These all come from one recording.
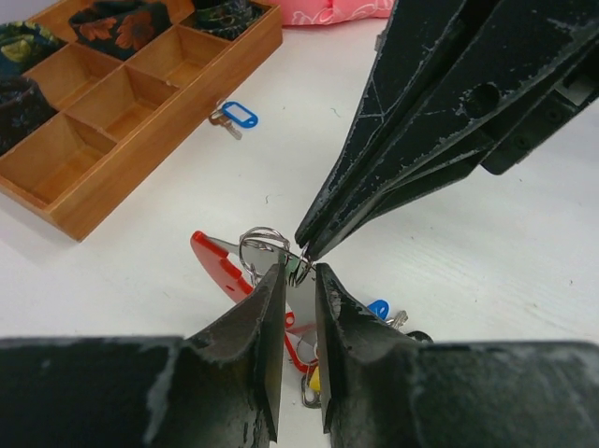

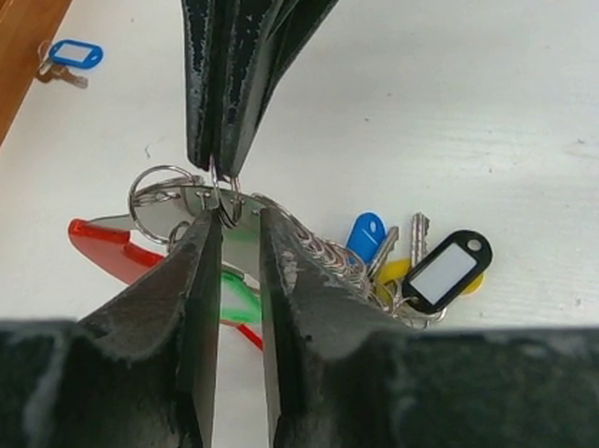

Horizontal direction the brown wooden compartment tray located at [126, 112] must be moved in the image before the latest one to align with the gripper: right.
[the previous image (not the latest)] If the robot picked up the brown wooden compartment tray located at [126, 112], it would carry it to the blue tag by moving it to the right in the frame.
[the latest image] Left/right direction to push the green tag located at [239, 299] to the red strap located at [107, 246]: left.
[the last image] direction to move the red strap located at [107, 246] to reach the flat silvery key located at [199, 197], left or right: right
